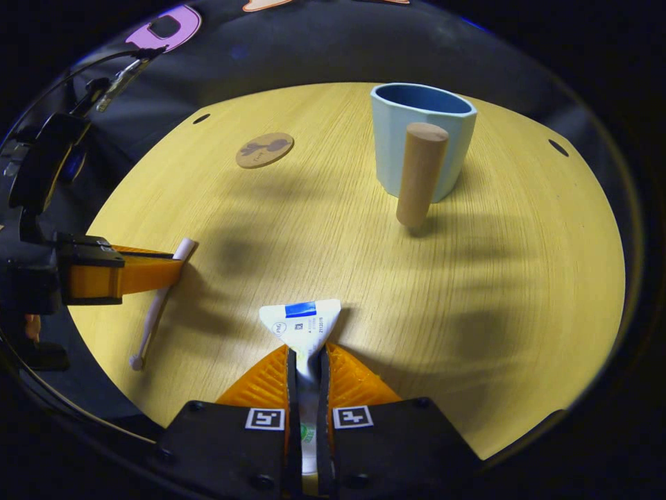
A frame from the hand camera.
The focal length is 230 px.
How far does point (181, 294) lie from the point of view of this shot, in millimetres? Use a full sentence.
The z-distance from the camera to point (181, 294) is 175 millimetres.
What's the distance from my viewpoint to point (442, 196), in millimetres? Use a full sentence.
The depth of point (442, 196) is 177 millimetres.
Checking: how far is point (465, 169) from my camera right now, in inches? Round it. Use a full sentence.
Point (465, 169) has a depth from the camera of 8 inches.
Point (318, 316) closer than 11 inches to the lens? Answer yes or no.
Yes
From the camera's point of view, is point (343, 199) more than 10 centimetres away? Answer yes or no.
Yes
